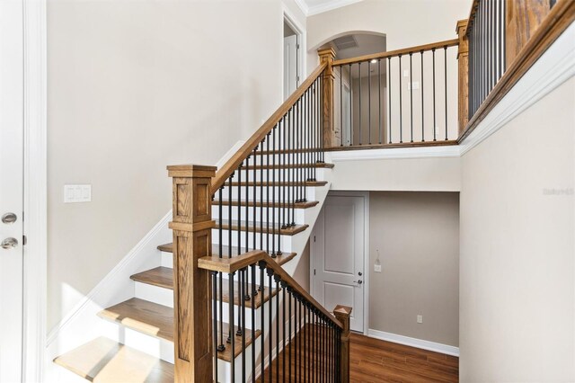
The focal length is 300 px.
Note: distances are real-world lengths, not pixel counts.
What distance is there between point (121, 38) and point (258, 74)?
6.31ft

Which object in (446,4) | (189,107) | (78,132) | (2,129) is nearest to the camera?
(2,129)

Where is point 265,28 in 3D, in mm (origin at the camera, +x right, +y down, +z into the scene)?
(-291, -2154, 3973)

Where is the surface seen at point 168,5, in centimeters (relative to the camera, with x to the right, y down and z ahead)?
(-99, -154, 250)

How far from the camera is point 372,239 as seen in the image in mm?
4672

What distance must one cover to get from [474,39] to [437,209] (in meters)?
2.68

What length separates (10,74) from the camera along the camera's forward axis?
154 cm

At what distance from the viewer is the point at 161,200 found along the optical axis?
247 cm

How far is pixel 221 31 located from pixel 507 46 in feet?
9.14

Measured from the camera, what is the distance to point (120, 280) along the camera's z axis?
6.96 feet

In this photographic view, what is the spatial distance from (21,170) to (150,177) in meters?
0.85

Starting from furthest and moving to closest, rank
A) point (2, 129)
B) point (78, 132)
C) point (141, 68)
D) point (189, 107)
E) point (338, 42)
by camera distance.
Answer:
1. point (338, 42)
2. point (189, 107)
3. point (141, 68)
4. point (78, 132)
5. point (2, 129)

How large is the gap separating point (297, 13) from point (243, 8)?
1.64m

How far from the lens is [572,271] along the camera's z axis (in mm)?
699

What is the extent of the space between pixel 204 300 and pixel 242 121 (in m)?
2.65

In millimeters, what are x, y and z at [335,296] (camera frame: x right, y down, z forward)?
(802, 1746, 5016)

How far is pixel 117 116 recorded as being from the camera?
211 cm

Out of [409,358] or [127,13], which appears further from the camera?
[409,358]

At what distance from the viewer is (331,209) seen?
5.01 m

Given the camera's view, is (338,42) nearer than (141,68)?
No

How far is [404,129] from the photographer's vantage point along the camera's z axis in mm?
4297

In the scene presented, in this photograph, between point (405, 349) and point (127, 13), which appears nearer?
point (127, 13)

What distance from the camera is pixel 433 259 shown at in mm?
4262
